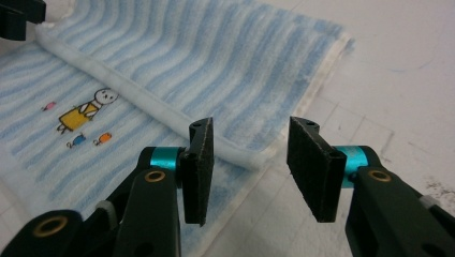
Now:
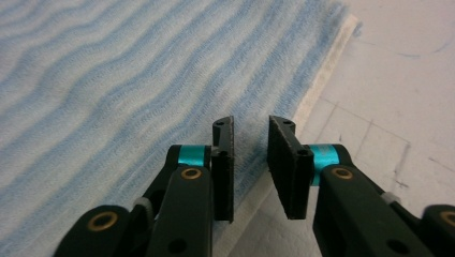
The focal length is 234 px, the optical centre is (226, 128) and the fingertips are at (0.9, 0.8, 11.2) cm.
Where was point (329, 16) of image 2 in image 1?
[324, 36]
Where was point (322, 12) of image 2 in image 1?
[317, 32]
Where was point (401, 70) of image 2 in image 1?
[389, 80]
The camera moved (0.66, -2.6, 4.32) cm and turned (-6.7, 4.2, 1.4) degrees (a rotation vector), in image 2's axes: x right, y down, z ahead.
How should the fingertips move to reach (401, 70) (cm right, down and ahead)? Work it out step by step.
In image 1: (389, 80)
Lens distortion: small
Without the rotation = (389, 80) rotated by (6.7, -4.2, -1.4) degrees = (368, 50)
Shift in x = 368 - 401 = -33 px
Pixels from centre = 368 - 226 = 142 px
Depth = (focal length · move right - pixels from centre · move ahead) / shift = (234 · 0.66 - 142 · 4.32) / (-33) = (154.44 - 613.44) / (-33) = -459 / (-33) = 13.9 cm
Right of the camera ≈ 10.5 cm
Down from the camera ≈ -3.6 cm
Offset = (right, down, depth) - fingertips = (10.5, -3.6, 13.9) - (0.9, 0.8, 11.2) = (9.6, -4.4, 2.7) cm
Between the fingers? no
